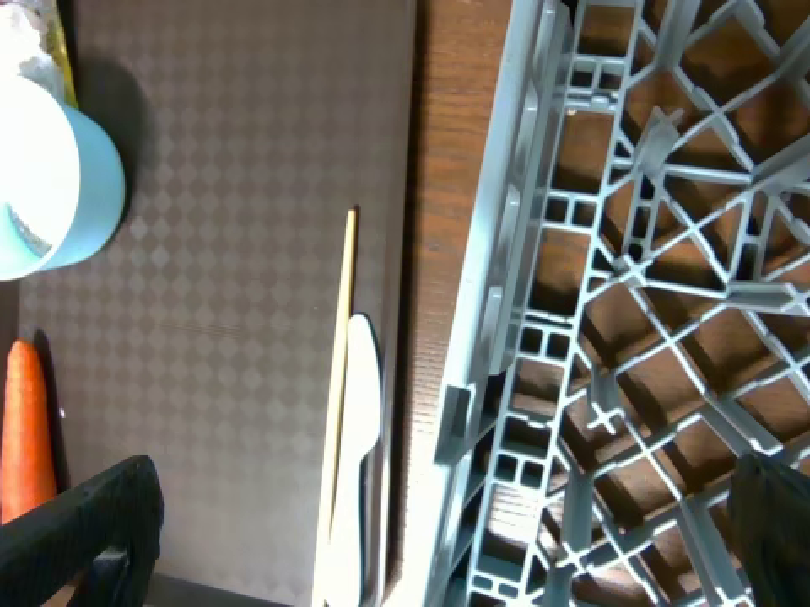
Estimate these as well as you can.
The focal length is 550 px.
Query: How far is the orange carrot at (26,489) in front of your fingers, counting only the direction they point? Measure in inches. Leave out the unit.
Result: 7.7
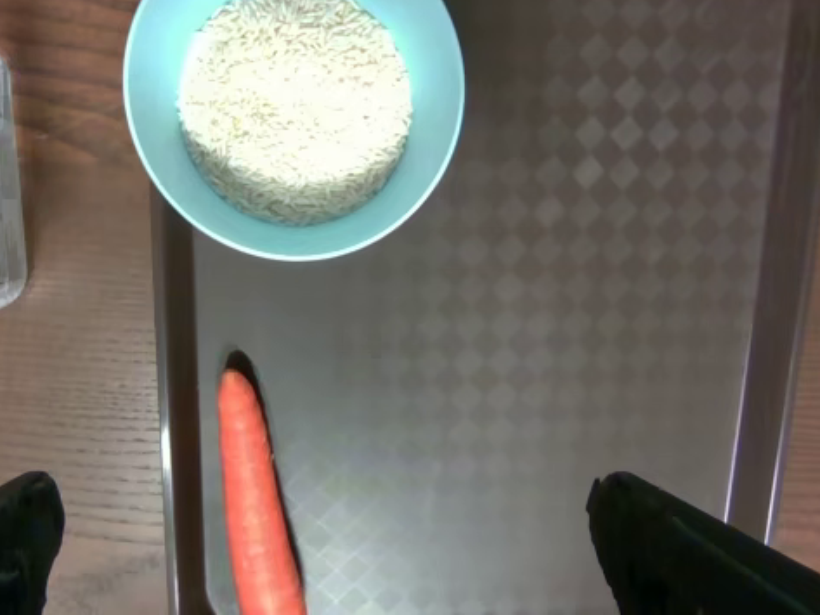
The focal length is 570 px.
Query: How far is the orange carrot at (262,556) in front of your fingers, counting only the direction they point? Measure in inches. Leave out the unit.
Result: 4.1
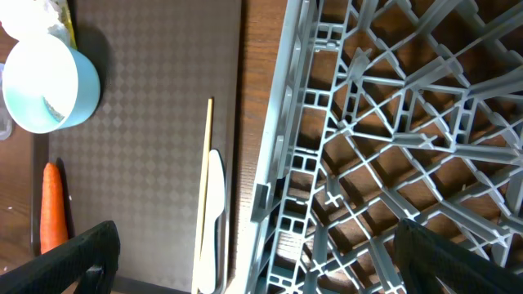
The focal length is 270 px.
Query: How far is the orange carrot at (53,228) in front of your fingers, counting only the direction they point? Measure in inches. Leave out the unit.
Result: 7.9
